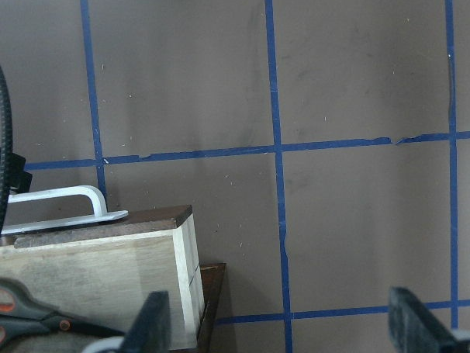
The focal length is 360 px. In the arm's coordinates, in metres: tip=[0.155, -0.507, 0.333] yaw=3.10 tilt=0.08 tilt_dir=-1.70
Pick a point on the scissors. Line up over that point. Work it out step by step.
Scissors: pixel (23, 317)
Going straight down, the gripper lands at: (259, 203)
Error right in the image ≈ -0.217 m
Error up in the image ≈ -0.075 m
Image right, in the arm's axes = (cos(yaw), sin(yaw)) = (cos(3.10), sin(3.10)) = (-0.999, 0.042)
Image up, in the arm's axes = (-sin(yaw), cos(yaw)) = (-0.042, -0.999)
Move = error right × image right + error up × image up = -0.217 × (-0.999, 0.042) + (-0.075) × (-0.042, -0.999) = (0.220, 0.066) m
Goal = tip + move = (0.155, -0.507) + (0.220, 0.066) = (0.375, -0.441) m
Distance to move = √(0.220² + 0.066²) = 0.230 m
Lined up already (within 0.02 m)? 0.230 ≥ 0.02, so no
